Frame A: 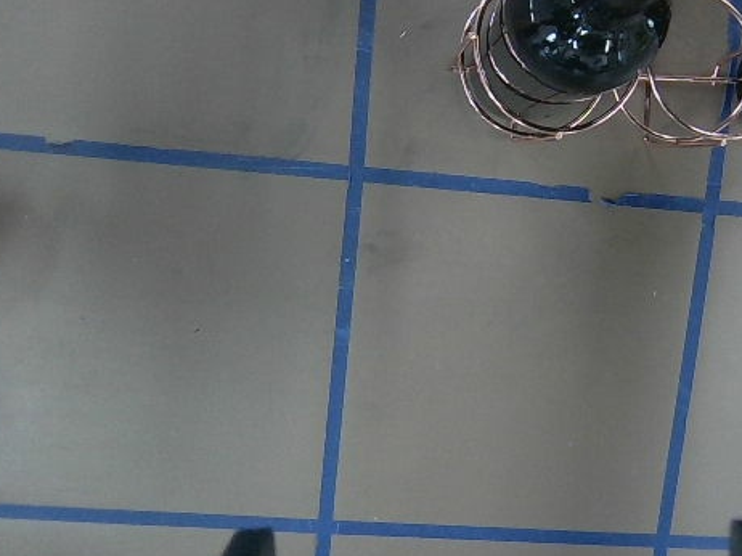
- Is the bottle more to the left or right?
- right
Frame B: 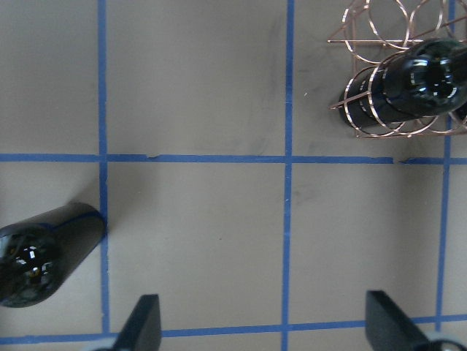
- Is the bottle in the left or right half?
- left
